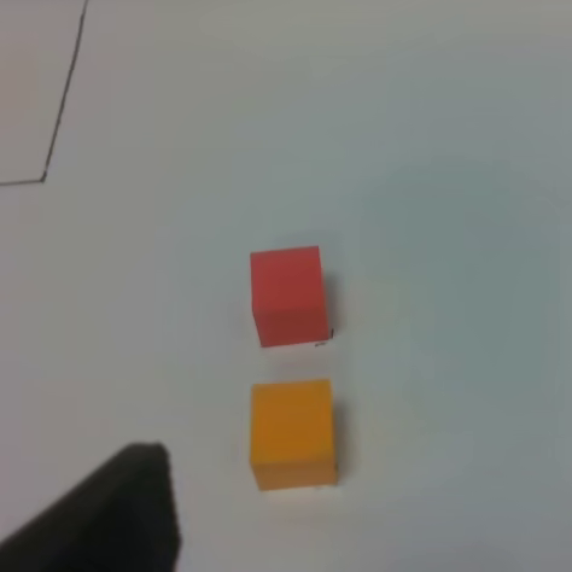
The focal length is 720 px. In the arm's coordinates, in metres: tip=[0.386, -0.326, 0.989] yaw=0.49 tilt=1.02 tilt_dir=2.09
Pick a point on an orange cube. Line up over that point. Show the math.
Orange cube: at (293, 442)
Going straight down, the gripper lands: below the image
Error right in the image ~ -0.057 m
Error up in the image ~ 0.101 m
Image right, in the arm's axes = (cos(yaw), sin(yaw)) = (cos(0.49), sin(0.49)) = (0.882, 0.471)
Image up, in the arm's axes = (-sin(yaw), cos(yaw)) = (-0.471, 0.882)
Move = error right * image right + error up * image up = -0.057 * (0.882, 0.471) + 0.101 * (-0.471, 0.882) = (-0.098, 0.062) m
Goal = tip + move = (0.386, -0.326) + (-0.098, 0.062) = (0.288, -0.264) m
Length of the move = sqrt((-0.098)**2 + 0.062**2) = 0.116 m
Lined up before the move (within 0.02 m)? 0.116 >= 0.02, so no
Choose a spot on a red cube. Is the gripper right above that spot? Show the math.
Red cube: at (287, 285)
Going straight down, the gripper lands: below the image
Error right in the image ~ -0.066 m
Error up in the image ~ 0.191 m
Image right, in the arm's axes = (cos(yaw), sin(yaw)) = (cos(0.49), sin(0.49)) = (0.882, 0.471)
Image up, in the arm's axes = (-sin(yaw), cos(yaw)) = (-0.471, 0.882)
Move = error right * image right + error up * image up = -0.066 * (0.882, 0.471) + 0.191 * (-0.471, 0.882) = (-0.148, 0.137) m
Goal = tip + move = (0.386, -0.326) + (-0.148, 0.137) = (0.238, -0.189) m
Length of the move = sqrt((-0.148)**2 + 0.137**2) = 0.202 m
Lined up (within 0.02 m)? 0.202 >= 0.02, so no
